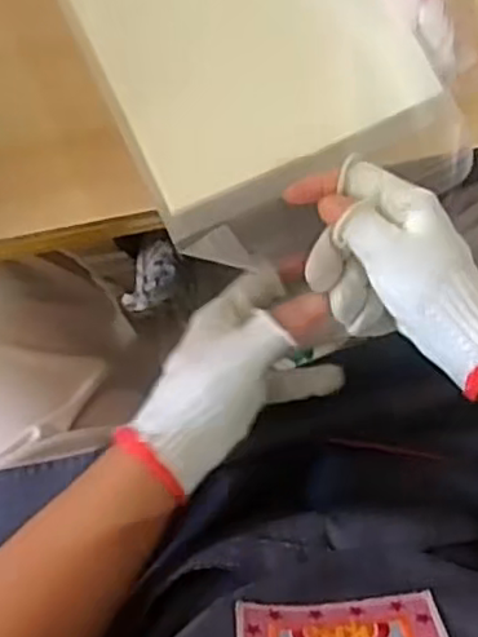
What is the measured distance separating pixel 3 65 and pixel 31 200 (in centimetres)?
9.0

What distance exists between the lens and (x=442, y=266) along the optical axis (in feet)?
1.315

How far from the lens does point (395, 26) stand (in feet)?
1.571

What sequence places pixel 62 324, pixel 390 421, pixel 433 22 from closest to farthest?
1. pixel 433 22
2. pixel 390 421
3. pixel 62 324

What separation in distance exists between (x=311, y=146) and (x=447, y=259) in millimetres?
124

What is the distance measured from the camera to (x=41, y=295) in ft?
2.009

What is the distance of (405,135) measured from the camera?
1.574 ft

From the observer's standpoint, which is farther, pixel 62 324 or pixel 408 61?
pixel 62 324

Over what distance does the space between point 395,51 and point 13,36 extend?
9.58 inches

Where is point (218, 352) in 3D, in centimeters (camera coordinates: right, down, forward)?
(-1.1, 1.8, 44.8)

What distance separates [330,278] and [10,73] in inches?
9.63

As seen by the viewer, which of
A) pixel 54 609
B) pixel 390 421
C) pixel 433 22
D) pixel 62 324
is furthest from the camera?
pixel 62 324

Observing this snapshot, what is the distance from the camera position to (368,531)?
0.440m

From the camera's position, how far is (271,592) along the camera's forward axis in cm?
34.5

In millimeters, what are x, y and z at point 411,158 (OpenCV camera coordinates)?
(106, -99, 480)

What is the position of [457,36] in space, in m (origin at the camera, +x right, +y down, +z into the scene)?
(0.138, -0.178, 0.487)

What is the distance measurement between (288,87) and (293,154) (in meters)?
0.047

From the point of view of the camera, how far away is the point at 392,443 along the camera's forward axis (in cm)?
53.0

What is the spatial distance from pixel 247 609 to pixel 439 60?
34.0 centimetres

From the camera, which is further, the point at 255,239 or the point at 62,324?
the point at 62,324

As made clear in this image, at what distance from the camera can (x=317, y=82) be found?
1.605 ft

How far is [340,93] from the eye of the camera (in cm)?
48.6
